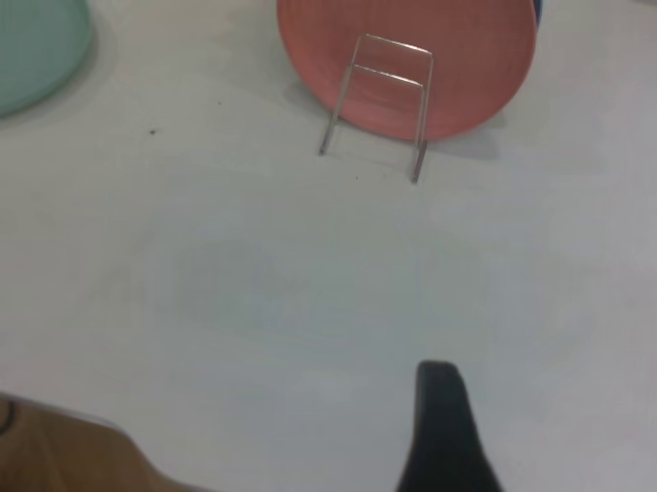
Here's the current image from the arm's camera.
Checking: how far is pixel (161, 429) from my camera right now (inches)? 16.4 in
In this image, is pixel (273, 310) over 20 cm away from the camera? yes
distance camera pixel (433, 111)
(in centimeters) 54.2 cm
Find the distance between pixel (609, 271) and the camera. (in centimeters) 50.3 cm
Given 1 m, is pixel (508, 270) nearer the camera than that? yes
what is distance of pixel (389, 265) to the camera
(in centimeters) 49.1 cm
